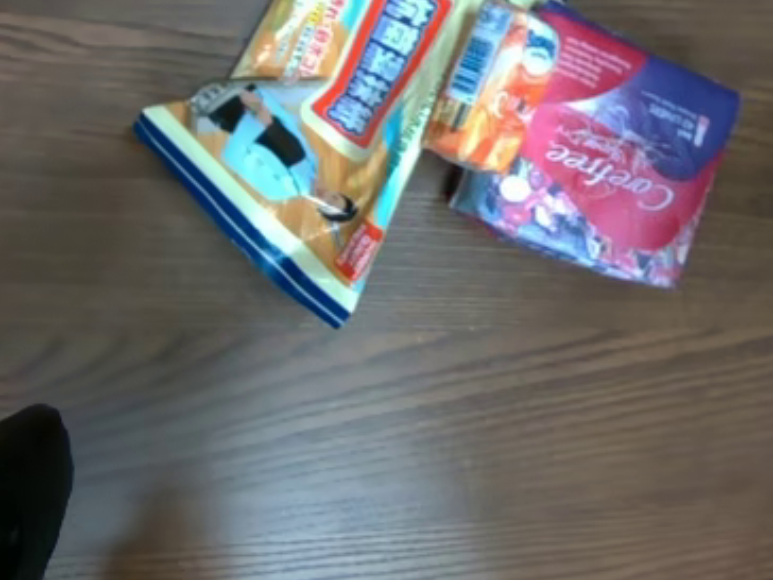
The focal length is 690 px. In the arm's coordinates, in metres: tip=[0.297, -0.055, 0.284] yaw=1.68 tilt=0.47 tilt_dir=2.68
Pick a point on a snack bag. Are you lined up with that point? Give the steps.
Snack bag: at (291, 143)
Spot straight below the gripper: (283, 237)
Offset right in the image ≈ 0.005 m
Offset up in the image ≈ 0.045 m
Image right, in the arm's axes = (cos(yaw), sin(yaw)) = (cos(1.68), sin(1.68)) = (-0.109, 0.994)
Image up, in the arm's axes = (-sin(yaw), cos(yaw)) = (-0.994, -0.109)
Move = offset right * image right + offset up * image up = 0.005 * (-0.109, 0.994) + 0.045 * (-0.994, -0.109) = (-0.045, 0.000) m
New position = tip + move = (0.297, -0.055) + (-0.045, 0.000) = (0.252, -0.055) m
Distance to move = sqrt((-0.045)^2 + 0.000^2) = 0.045 m
Lined up (within 0.02 m)? 0.045 >= 0.02, so no
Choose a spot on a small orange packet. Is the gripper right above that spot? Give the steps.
Small orange packet: at (504, 69)
Spot straight below the gripper: (283, 237)
Offset right in the image ≈ 0.095 m
Offset up in the image ≈ 0.078 m
Image right, in the arm's axes = (cos(yaw), sin(yaw)) = (cos(1.68), sin(1.68)) = (-0.109, 0.994)
Image up, in the arm's axes = (-sin(yaw), cos(yaw)) = (-0.994, -0.109)
Move = offset right * image right + offset up * image up = 0.095 * (-0.109, 0.994) + 0.078 * (-0.994, -0.109) = (-0.088, 0.086) m
New position = tip + move = (0.297, -0.055) + (-0.088, 0.086) = (0.209, 0.031) m
Distance to move = sqrt((-0.088)^2 + 0.086^2) = 0.123 m
Lined up (within 0.02 m)? 0.123 >= 0.02, so no
